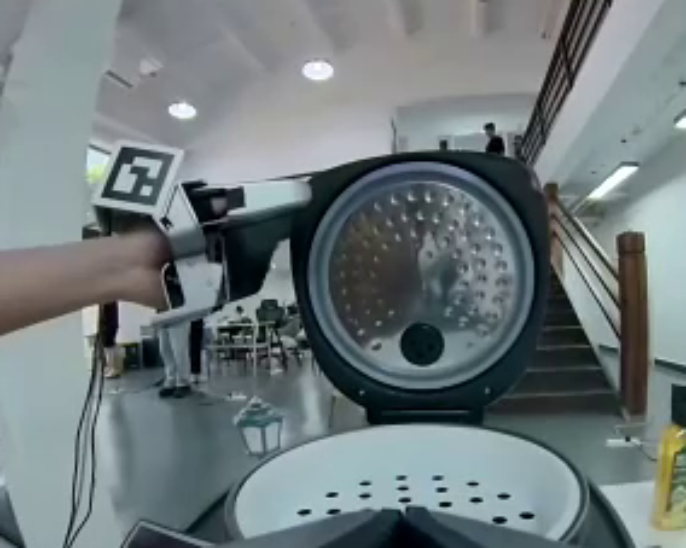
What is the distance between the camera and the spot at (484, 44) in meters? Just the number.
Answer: 6.44
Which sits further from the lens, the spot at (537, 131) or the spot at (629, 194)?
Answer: spot at (537, 131)
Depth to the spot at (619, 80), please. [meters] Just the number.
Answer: 1.98
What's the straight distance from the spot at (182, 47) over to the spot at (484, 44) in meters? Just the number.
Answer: 5.72
